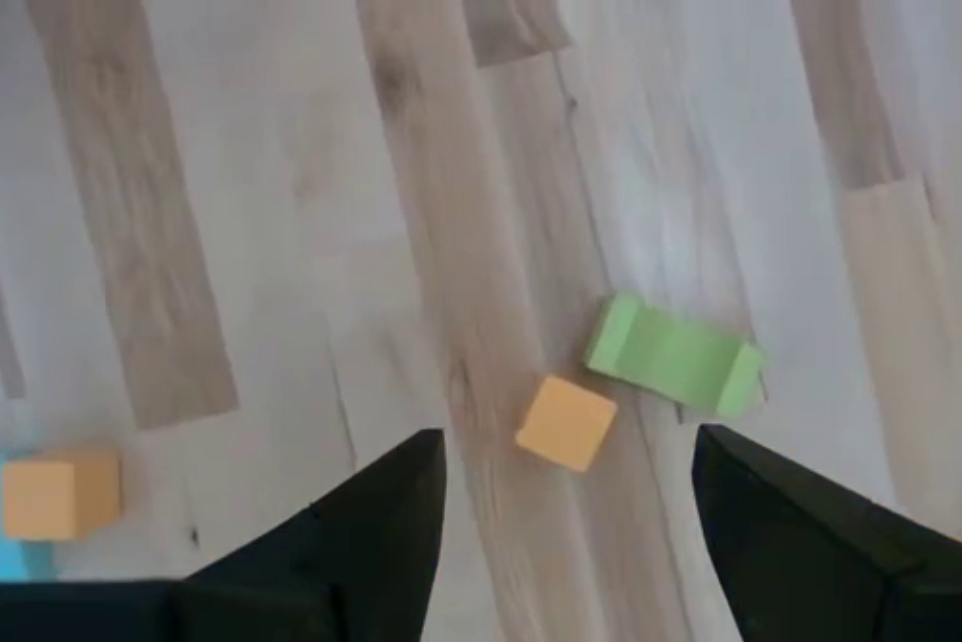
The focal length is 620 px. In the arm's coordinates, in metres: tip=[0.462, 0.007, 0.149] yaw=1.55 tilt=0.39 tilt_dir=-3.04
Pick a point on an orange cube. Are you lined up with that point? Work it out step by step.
Orange cube: pixel (566, 422)
Spot straight below the gripper: (559, 406)
Offset right in the image ≈ 0.003 m
Offset up in the image ≈ -0.007 m
Image right, in the arm's axes = (cos(yaw), sin(yaw)) = (cos(1.55), sin(1.55)) = (0.021, 1.000)
Image up, in the arm's axes = (-sin(yaw), cos(yaw)) = (-1.000, 0.021)
Move = offset right × image right + offset up × image up = 0.003 × (0.021, 1.000) + (-0.007) × (-1.000, 0.021) = (0.007, 0.003) m
Goal = tip + move = (0.462, 0.007) + (0.007, 0.003) = (0.469, 0.010) m
Length of the move = √(0.007² + 0.003²) = 0.008 m
Lined up (within 0.02 m)? 0.008 < 0.02, so yes
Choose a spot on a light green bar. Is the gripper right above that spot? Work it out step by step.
Light green bar: pixel (671, 359)
Spot straight below the gripper: (559, 406)
Offset right in the image ≈ 0.046 m
Offset up in the image ≈ 0.017 m
Image right, in the arm's axes = (cos(yaw), sin(yaw)) = (cos(1.55), sin(1.55)) = (0.021, 1.000)
Image up, in the arm's axes = (-sin(yaw), cos(yaw)) = (-1.000, 0.021)
Move = offset right × image right + offset up × image up = 0.046 × (0.021, 1.000) + 0.017 × (-1.000, 0.021) = (-0.016, 0.046) m
Goal = tip + move = (0.462, 0.007) + (-0.016, 0.046) = (0.446, 0.053) m
Length of the move = √((-0.016)² + 0.046²) = 0.049 m
Lined up (within 0.02 m)? 0.049 ≥ 0.02, so no
